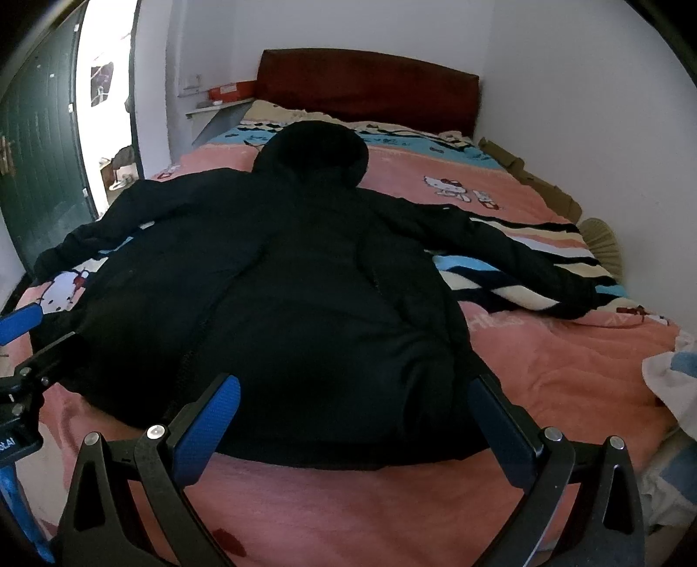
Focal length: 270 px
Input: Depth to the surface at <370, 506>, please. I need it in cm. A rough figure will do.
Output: Approximately 16 cm
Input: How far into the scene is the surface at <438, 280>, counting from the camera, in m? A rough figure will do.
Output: Approximately 0.33 m
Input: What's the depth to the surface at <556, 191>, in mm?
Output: Approximately 769 mm
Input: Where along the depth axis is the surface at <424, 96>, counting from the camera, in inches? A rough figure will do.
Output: Approximately 53 in
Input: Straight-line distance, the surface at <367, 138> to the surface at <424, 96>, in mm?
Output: Approximately 666 mm
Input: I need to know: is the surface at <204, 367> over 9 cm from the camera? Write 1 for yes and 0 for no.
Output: 1
